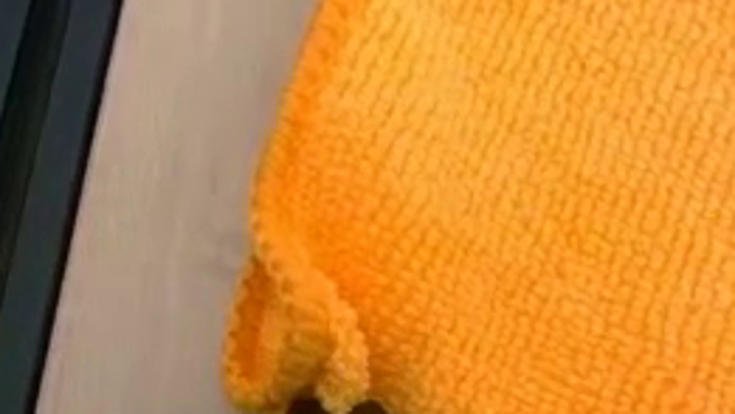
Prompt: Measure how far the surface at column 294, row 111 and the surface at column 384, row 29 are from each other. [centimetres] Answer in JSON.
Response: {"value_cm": 1.6}

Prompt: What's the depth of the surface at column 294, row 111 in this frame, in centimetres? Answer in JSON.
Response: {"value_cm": 11.3}

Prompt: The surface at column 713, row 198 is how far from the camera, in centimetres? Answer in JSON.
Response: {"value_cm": 11.0}

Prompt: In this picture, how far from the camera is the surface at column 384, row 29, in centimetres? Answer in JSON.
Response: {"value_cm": 11.8}

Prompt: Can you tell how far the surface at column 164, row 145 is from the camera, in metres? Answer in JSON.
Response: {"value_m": 0.117}

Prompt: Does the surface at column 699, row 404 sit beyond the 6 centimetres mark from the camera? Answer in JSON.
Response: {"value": true}

